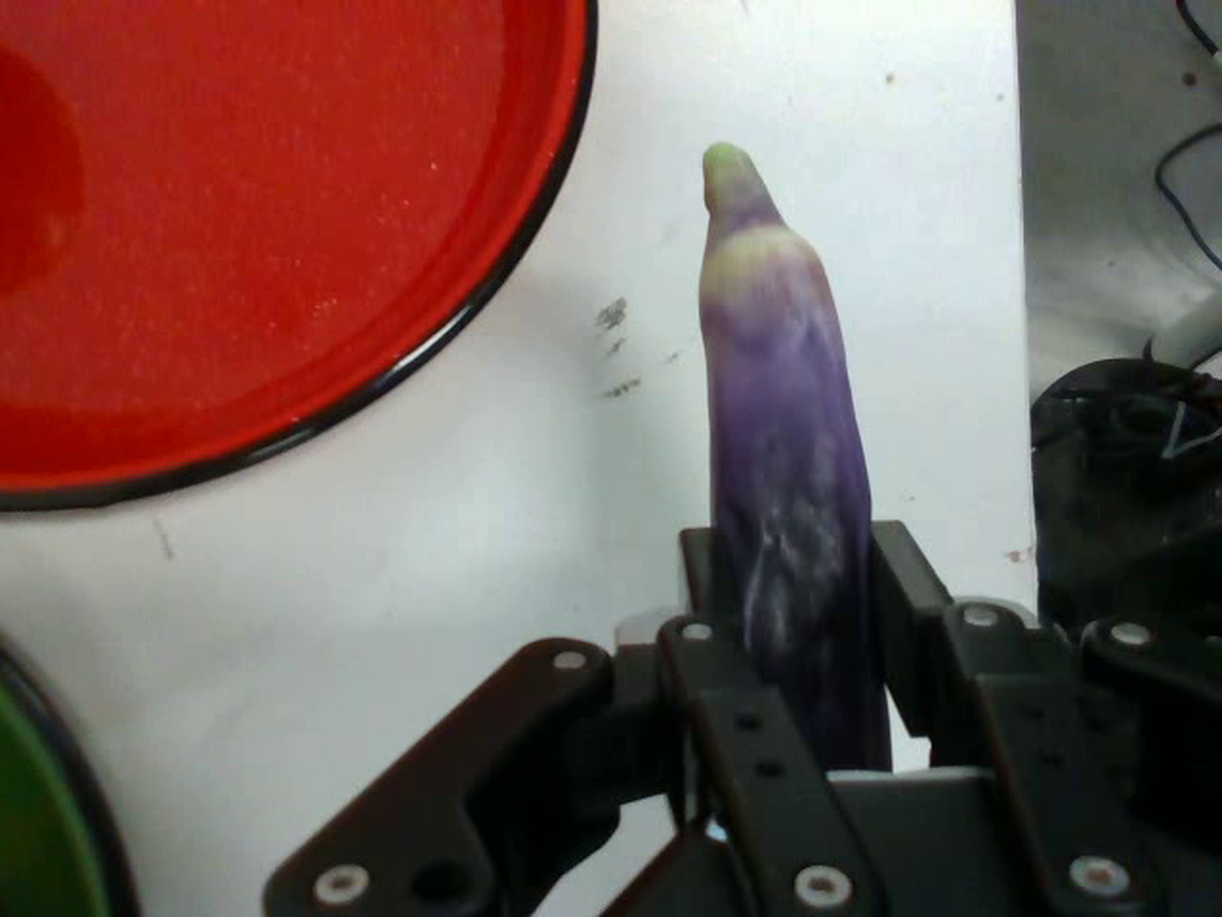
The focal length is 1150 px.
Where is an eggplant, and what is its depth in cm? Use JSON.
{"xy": [781, 478], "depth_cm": 18.6}
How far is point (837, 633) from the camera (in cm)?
18.1
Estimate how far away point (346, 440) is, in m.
0.28
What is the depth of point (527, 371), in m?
0.29
